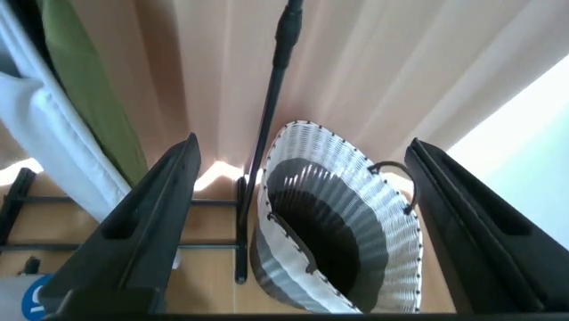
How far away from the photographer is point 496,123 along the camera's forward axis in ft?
3.145

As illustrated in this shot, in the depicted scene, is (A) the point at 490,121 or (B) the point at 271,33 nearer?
(B) the point at 271,33

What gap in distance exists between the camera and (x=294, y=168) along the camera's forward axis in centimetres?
100.5

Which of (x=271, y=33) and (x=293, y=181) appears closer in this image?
(x=271, y=33)

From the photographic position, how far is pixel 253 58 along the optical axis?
2.367 feet

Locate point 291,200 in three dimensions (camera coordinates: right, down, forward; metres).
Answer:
(0.029, 0.151, 1.101)

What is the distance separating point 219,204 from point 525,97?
3.430ft

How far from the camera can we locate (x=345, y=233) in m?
1.044

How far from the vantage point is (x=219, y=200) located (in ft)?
3.527

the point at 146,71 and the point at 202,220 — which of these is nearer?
the point at 146,71

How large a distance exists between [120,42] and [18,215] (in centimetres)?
68.9

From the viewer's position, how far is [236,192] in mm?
1118

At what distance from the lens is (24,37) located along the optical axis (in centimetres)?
24.5

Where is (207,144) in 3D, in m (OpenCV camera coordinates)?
(-0.269, -0.058, 1.026)

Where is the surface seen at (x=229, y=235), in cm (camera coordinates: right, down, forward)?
(-19.2, 26.4, 101.4)

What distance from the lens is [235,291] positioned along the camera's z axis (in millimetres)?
920

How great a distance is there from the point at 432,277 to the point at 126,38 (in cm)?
125.7

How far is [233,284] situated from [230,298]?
4.0 centimetres

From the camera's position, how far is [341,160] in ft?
2.952

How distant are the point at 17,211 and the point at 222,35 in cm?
87.0

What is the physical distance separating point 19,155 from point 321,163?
0.986 meters
